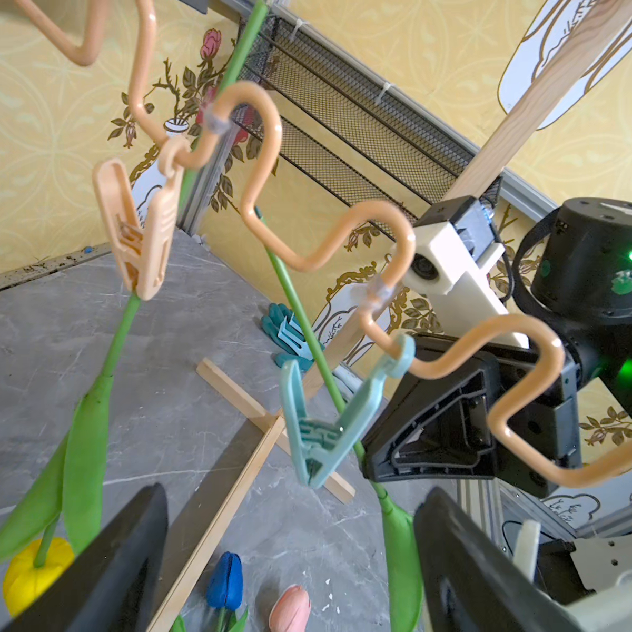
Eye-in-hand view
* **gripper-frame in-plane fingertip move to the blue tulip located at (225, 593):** left 2.1 inches and down 10.6 inches
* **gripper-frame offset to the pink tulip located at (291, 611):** right 0.2 inches, down 11.9 inches and forward 4.4 inches
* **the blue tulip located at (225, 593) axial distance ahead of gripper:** 4.4 inches
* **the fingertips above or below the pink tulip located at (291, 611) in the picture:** above
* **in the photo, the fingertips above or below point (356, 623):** above
